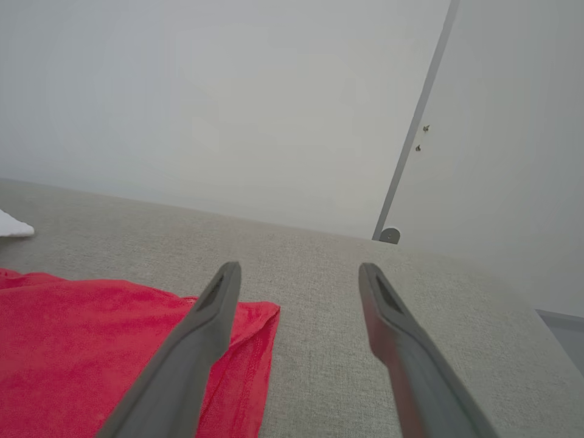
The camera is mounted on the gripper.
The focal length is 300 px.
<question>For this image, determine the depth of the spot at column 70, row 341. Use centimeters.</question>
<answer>20.0 centimeters</answer>
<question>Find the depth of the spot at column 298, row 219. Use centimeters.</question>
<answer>62.3 centimeters</answer>
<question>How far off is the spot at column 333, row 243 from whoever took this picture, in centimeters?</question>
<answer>38.6 centimeters</answer>
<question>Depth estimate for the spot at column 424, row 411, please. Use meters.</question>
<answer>0.057 meters</answer>
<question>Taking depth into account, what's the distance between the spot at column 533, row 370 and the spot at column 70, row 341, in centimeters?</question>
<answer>38.7 centimeters</answer>
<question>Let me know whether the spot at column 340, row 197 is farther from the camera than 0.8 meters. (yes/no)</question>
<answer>no</answer>
